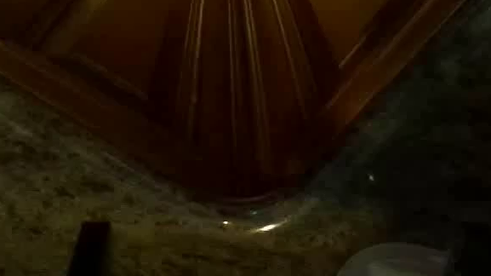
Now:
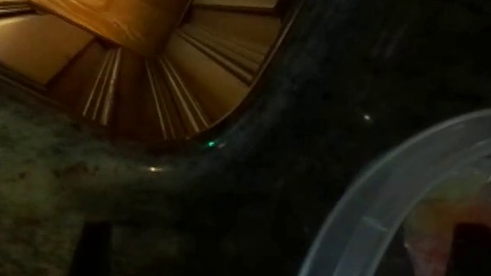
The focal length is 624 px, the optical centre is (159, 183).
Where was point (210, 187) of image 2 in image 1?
[256, 244]
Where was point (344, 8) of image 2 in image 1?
[366, 153]
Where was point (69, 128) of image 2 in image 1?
[169, 194]
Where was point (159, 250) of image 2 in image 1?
[216, 273]
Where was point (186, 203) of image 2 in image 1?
[238, 250]
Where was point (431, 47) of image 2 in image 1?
[422, 184]
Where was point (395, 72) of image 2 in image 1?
[393, 196]
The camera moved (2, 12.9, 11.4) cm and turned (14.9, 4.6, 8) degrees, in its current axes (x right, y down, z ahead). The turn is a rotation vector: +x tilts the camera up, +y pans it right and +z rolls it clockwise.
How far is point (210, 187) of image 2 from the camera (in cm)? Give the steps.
Same point in image 1: (256, 244)
Lens distortion: small
Corrected for the turn = (256, 244) rotated by (-14.9, -4.6, -8) degrees = (229, 402)
Parallax in y = 402 - 187 = 215 px
Pixels from centre = 402 - 183 = 219 px
Depth = (focal length * move down - pixels from centre * move ahead) / parallax = (624 * 12.9 - 219 * 11.4) / 215 = (8049.6 - 2496.6) / 215 = 5553 / 215 = 25.8 cm
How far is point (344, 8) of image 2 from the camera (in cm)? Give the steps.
Same point in image 1: (366, 153)
Lens distortion: small
Corrected for the turn = (366, 153) rotated by (-14.9, -4.6, -8) degrees = (320, 290)
Parallax in y = 290 - 8 = 282 px
Pixels from centre = 290 - 183 = 107 px
Depth = (focal length * move down - pixels from centre * move ahead) / parallax = (624 * 12.9 - 107 * 11.4) / 282 = (8049.6 - 1219.8) / 282 = 6829.8 / 282 = 24.2 cm
